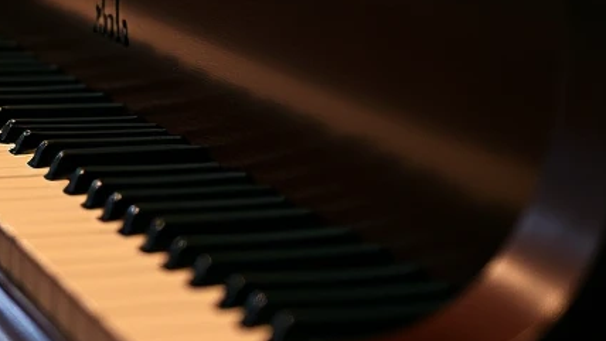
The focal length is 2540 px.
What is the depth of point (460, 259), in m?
1.078
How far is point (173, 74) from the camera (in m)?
1.351
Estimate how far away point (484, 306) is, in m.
0.975
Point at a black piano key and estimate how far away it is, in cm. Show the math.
Pixel: (337, 296)
Edge pixels: (242, 304), (448, 290)
Size in the image = √((448 - 242)² + (304 - 290)²) = 206 px
Physical size ≈ 8.7 cm
Depth = focal length × physical size / size in the image = 2540 × 8.7 / 206 = 107.3 cm
